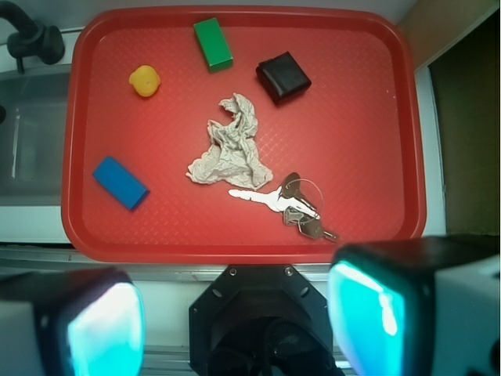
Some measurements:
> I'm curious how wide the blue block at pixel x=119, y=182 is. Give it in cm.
It's about 3.0 cm across.
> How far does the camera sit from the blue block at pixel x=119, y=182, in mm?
The blue block at pixel x=119, y=182 sits about 276 mm away.
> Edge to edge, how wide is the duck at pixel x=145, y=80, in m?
Looks like 0.031 m.
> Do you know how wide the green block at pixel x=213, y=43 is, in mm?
Roughly 31 mm.
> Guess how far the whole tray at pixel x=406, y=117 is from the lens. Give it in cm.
Looks like 29.2 cm.
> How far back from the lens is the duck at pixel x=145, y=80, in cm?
That's 27.7 cm.
